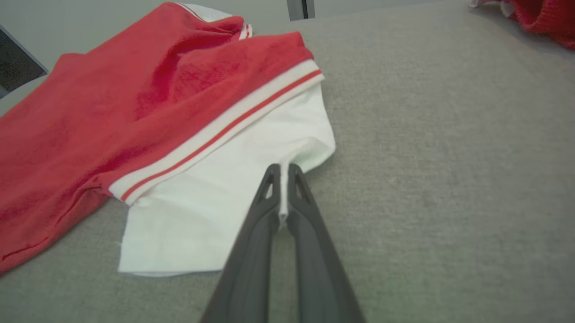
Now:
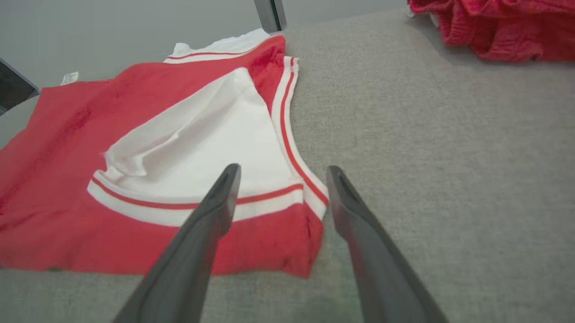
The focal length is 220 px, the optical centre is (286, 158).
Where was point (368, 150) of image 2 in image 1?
[473, 128]
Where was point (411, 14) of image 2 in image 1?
[474, 4]
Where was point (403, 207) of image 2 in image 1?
[531, 190]
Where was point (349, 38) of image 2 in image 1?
[412, 22]
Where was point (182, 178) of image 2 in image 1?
[254, 150]
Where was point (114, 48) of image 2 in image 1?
hidden
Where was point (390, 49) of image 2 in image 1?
[464, 33]
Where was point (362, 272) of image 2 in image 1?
on the gripper
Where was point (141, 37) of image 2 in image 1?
hidden
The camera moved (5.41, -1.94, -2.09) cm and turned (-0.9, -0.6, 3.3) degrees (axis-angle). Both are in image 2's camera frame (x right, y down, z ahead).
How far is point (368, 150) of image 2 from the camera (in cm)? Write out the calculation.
Match in image 1: (473, 128)
Lens distortion: too large to triangulate
Estimated depth ≈ 14.1 cm
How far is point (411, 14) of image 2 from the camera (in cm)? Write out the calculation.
Match in image 1: (474, 4)
Lens distortion: too large to triangulate
Estimated depth ≈ 23.6 cm
